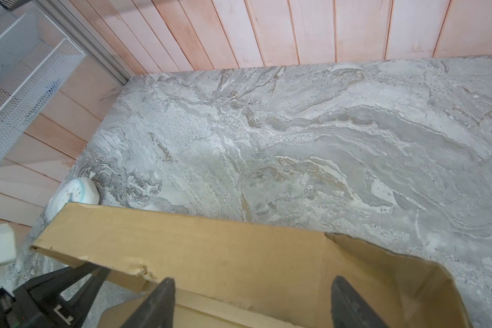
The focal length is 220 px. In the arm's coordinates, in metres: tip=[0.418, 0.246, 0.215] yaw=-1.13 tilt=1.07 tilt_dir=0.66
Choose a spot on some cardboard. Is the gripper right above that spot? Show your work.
Cardboard: pixel (266, 269)
Where the gripper would land: (279, 295)
Offset right in the image ≈ -0.009 m
Offset up in the image ≈ 0.014 m
Image right, in the arm's axes = (cos(yaw), sin(yaw)) = (cos(-1.13), sin(-1.13)) = (0.427, -0.904)
Image up, in the arm's axes = (-sin(yaw), cos(yaw)) = (0.904, 0.427)
Move = offset right × image right + offset up × image up = -0.009 × (0.427, -0.904) + 0.014 × (0.904, 0.427) = (0.009, 0.014) m
Goal = tip + move = (0.418, 0.246) + (0.009, 0.014) = (0.427, 0.260) m
Length of the move = √(0.009² + 0.014²) = 0.017 m
Lined up (within 0.02 m)? 0.017 < 0.02, so yes
